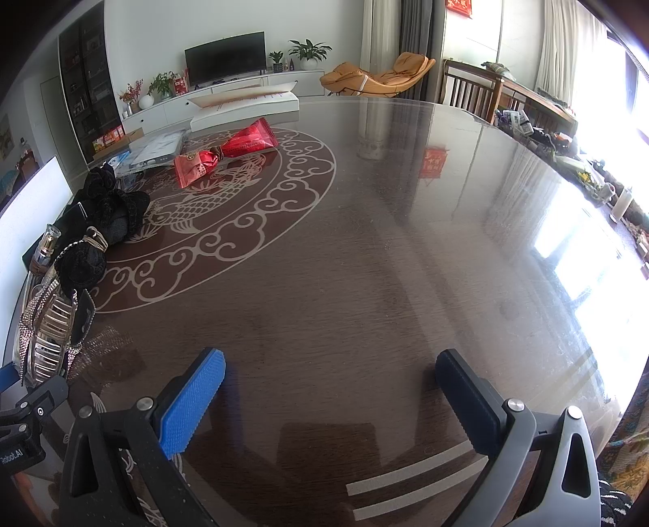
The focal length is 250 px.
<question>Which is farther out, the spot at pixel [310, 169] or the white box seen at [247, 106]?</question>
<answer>The white box seen at [247, 106] lies farther out.</answer>
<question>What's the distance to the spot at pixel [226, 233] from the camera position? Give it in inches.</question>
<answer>Close to 6.8 inches.</answer>
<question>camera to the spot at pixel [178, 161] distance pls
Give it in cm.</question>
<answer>Maybe 21.7 centimetres.</answer>
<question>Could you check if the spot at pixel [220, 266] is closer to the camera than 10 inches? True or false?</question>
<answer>true</answer>
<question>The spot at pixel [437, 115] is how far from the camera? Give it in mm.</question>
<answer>It's roughly 425 millimetres from the lens.</answer>
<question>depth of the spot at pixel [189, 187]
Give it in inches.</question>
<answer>The depth is 8.7 inches.</answer>
